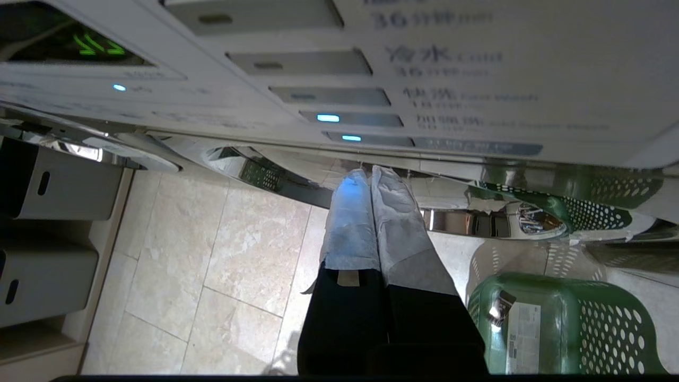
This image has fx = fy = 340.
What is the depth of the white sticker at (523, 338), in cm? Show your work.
Real size ≈ 7.3 cm
Edges: (507, 337), (538, 339)
Size in the image = √((538 − 507)² + (339 − 337)²) = 31 px
Distance from the camera = focal length × real size / size in the image = 340 × 7.3 / 31 = 80.1 cm
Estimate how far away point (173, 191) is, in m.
1.34
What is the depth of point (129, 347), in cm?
130.1
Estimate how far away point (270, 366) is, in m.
1.07
